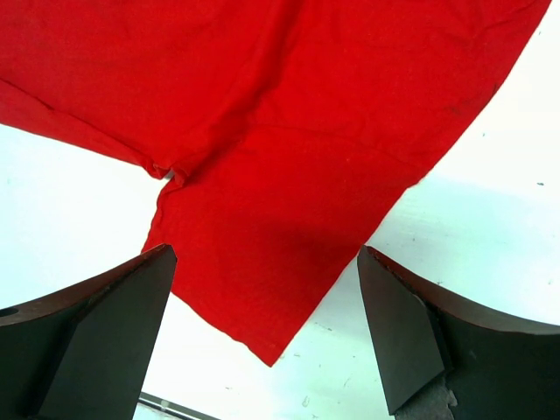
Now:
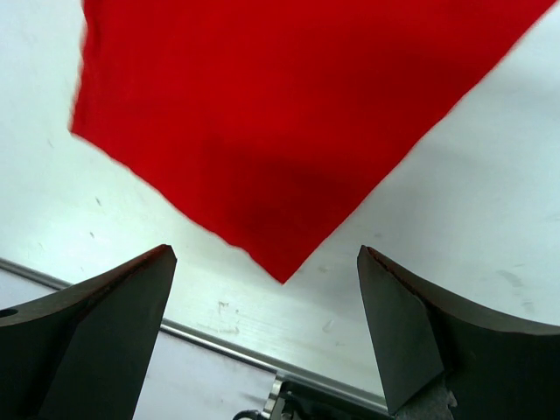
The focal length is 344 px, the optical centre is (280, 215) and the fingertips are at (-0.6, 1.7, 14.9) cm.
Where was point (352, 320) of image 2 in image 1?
[323, 396]
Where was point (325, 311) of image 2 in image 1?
[302, 390]
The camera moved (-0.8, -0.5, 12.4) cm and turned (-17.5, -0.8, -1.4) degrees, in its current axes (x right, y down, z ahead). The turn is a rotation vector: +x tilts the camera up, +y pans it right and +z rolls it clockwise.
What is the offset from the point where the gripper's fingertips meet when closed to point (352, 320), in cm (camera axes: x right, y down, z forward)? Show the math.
In image 1: (323, 396)
Lens distortion: small
With the camera's turn undone = (323, 396) rotated by (17.5, 0.8, 1.4) degrees = (321, 278)
Disparity in y = 278 - 320 = -42 px
Pixels from centre = 278 - 215 = 63 px
Depth = (focal length × move down - pixels from centre × move ahead) / disparity = (344 × (-0.5) - 63 × 12.4) / (-42) = (-172 - 781.2) / (-42) = -953.2 / (-42) = 22.7 cm
Right of the camera = (x - centre x) × depth / focal length = (352 - 280) × 22.7 / 344 = 4.8 cm
Down from the camera = (y - centre y) × depth / focal length = (320 - 215) × 22.7 / 344 = 6.9 cm
From the fingertips = (right, down, depth) - fingertips = (4.8, 6.9, 22.7) - (-0.6, 1.7, 14.9) = (5.4, 5.2, 7.8) cm
If I closed now, would that point be between the fingertips? no
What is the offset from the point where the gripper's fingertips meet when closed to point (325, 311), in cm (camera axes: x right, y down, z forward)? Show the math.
In image 1: (302, 390)
Lens distortion: small
With the camera's turn undone = (302, 390) rotated by (17.5, 0.8, 1.4) degrees = (302, 273)
Disparity in y = 273 - 311 = -38 px
Pixels from centre = 273 - 215 = 58 px
Depth = (focal length × move down - pixels from centre × move ahead) / disparity = (344 × (-0.5) - 58 × 12.4) / (-38) = (-172 - 719.2) / (-38) = -891.2 / (-38) = 23.5 cm
Right of the camera = (x - centre x) × depth / focal length = (325 - 280) × 23.5 / 344 = 3.1 cm
Down from the camera = (y - centre y) × depth / focal length = (311 - 215) × 23.5 / 344 = 6.6 cm
From the fingertips = (right, down, depth) - fingertips = (3.1, 6.6, 23.5) - (-0.6, 1.7, 14.9) = (3.7, 4.9, 8.6) cm
If I closed now, would that point be between the fingertips? no
